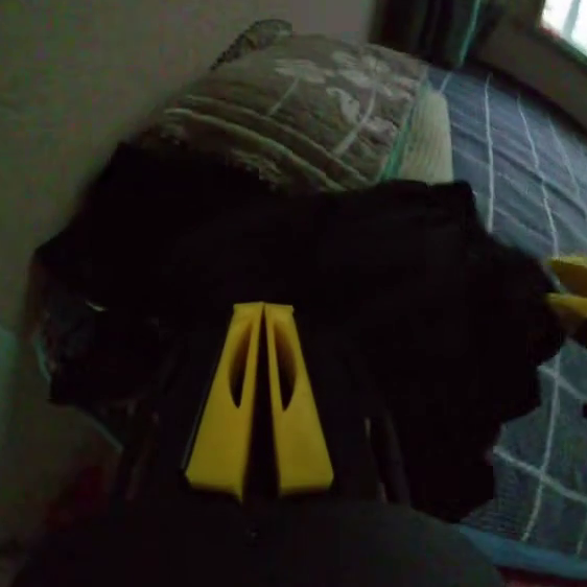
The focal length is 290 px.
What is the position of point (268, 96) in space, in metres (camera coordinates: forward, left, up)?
(0.609, 0.047, 0.463)

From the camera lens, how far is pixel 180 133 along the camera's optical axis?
22.76 inches

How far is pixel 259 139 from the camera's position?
590 mm

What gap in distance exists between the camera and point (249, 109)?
1.954ft

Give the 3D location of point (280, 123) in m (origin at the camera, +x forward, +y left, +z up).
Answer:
(0.603, 0.022, 0.380)

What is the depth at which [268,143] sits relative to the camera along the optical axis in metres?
0.593

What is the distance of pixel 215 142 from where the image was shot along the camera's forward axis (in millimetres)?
583

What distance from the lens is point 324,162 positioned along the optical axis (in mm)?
616

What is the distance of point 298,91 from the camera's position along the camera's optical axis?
0.624 m

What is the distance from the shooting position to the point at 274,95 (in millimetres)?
612

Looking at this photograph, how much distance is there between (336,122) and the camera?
0.640 meters
